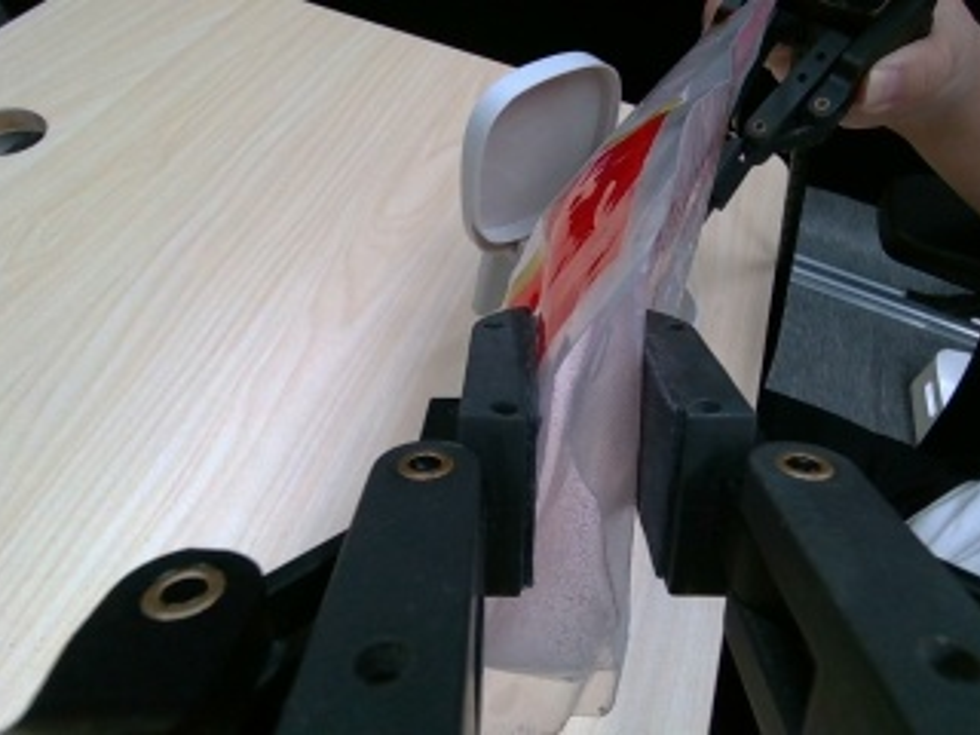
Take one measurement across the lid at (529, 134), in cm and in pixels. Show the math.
True size ≈ 7.8 cm
Edges: (465, 215), (593, 55)
Size in the image = √((593 − 465)² + (215 − 55)²) = 205 px
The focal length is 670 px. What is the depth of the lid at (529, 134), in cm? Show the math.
Depth = focal length × true size ÷ size in the image = 670 × 7.8 ÷ 205 = 25.5 cm
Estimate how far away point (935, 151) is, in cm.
34.5
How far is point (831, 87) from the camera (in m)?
0.239
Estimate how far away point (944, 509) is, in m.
0.420
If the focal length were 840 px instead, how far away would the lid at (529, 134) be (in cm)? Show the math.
Depth = focal length × true size ÷ size in the image = 840 × 7.8 ÷ 205 = 32.0 cm
